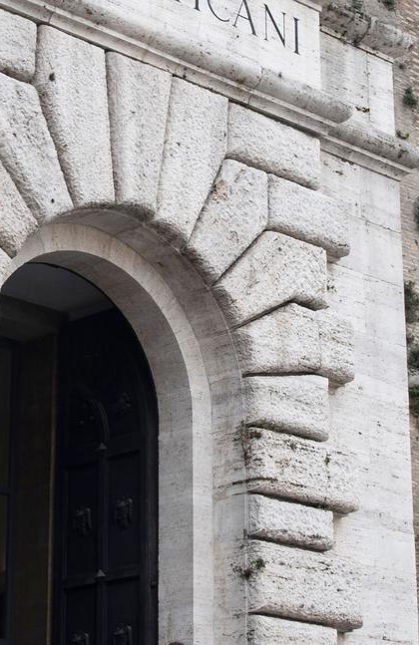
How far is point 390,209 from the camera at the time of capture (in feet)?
37.7

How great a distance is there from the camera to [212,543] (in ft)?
32.0

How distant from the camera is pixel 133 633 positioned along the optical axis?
9.88m

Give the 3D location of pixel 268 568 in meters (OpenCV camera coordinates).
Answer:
(0.33, 1.37, 9.49)

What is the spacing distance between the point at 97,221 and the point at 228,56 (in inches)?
53.2

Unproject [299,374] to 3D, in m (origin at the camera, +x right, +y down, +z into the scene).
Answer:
(0.53, 0.31, 10.10)

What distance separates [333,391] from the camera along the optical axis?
413 inches

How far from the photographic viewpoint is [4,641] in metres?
11.0

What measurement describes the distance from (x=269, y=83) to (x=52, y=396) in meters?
2.49

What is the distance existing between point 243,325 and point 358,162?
1.93 metres

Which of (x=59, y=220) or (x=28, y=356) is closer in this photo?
(x=59, y=220)

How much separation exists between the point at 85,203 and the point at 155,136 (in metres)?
0.70

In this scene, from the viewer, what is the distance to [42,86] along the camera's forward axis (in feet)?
30.3

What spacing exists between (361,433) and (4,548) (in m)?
2.68

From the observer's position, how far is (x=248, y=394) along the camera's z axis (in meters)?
9.86

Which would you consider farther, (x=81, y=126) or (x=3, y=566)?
(x=3, y=566)

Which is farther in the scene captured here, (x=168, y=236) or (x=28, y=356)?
(x=28, y=356)

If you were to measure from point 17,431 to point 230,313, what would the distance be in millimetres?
2204

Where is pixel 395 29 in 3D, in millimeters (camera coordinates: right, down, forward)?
(1278, -2014, 11841)

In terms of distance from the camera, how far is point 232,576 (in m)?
9.56

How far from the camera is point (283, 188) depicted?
10387mm
